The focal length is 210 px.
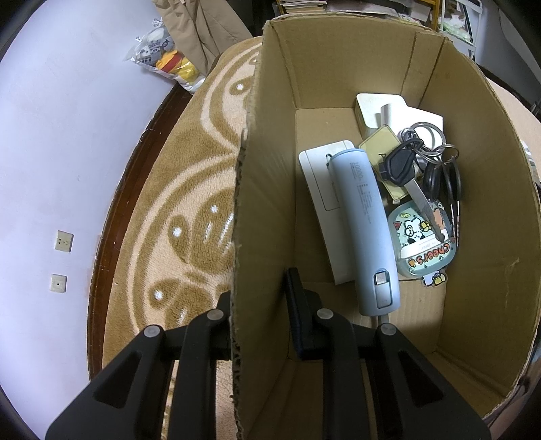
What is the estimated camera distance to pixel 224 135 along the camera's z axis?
0.234 m

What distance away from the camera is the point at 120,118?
68.4cm

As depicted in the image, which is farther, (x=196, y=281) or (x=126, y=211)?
(x=126, y=211)

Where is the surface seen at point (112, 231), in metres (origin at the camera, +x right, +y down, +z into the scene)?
(-0.758, 0.051, 0.814)

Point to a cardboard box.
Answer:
(473, 169)

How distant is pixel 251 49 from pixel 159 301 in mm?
424

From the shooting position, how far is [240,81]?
26.0cm

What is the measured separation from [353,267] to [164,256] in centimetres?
19.4

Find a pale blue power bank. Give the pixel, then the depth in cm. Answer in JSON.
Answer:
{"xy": [369, 223], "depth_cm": 11.3}

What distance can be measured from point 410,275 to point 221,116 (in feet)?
0.885

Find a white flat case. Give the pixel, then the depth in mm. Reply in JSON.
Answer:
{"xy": [325, 190], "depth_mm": 151}

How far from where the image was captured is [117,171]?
0.776m

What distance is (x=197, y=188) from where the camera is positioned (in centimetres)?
22.4

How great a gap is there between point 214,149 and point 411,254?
22.5 centimetres

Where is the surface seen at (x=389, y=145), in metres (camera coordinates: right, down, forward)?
(0.083, -0.052, 0.119)

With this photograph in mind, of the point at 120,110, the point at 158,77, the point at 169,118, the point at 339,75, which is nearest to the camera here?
the point at 339,75

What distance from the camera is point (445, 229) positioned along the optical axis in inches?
4.20

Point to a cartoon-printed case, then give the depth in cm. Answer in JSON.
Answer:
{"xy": [423, 244], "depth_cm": 11.3}

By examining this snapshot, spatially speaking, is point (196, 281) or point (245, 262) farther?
point (196, 281)

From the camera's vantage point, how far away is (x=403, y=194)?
4.87 inches

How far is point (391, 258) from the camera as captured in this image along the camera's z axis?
10.9 cm
